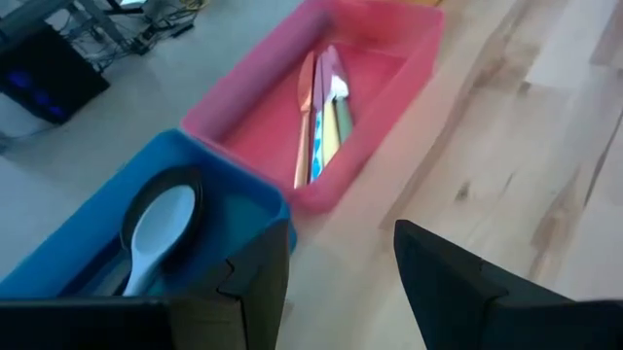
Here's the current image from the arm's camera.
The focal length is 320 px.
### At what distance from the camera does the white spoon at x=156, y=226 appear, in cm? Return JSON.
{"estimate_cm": 30.0}

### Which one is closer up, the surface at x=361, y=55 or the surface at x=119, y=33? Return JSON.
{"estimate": "surface at x=361, y=55"}

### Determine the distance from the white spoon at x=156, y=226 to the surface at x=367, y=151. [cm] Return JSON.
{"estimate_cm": 21.6}

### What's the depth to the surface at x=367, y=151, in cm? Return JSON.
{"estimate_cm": 31.2}

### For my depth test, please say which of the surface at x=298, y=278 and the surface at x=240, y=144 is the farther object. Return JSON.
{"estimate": "surface at x=240, y=144"}

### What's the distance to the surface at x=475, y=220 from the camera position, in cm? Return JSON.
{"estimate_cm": 26.6}

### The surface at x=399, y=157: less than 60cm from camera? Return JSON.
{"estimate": true}

